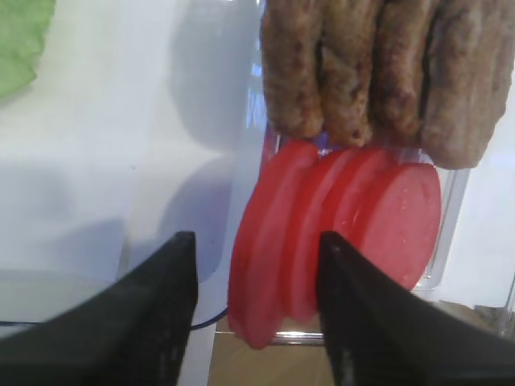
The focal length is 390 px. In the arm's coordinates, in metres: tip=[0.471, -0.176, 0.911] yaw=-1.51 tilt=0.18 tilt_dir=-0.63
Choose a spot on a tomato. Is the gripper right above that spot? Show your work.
Tomato: at (299, 253)
Spot straight below the gripper: (255, 252)
Gap right in the picture ≈ 0.019 m
Gap up in the picture ≈ -0.008 m
Picture right, in the arm's axes = (cos(yaw), sin(yaw)) = (cos(-1.51), sin(-1.51)) = (0.061, -0.998)
Picture up, in the arm's axes = (-sin(yaw), cos(yaw)) = (0.998, 0.061)
Move = gap right × picture right + gap up × picture up = 0.019 × (0.061, -0.998) + (-0.008) × (0.998, 0.061) = (-0.007, -0.019) m
Target = tip + move = (0.471, -0.176) + (-0.007, -0.019) = (0.464, -0.195) m
Length of the move = √((-0.007)² + (-0.019)²) = 0.02025 m
Lined up (within 0.02 m)? 0.02025 ≥ 0.02, so no
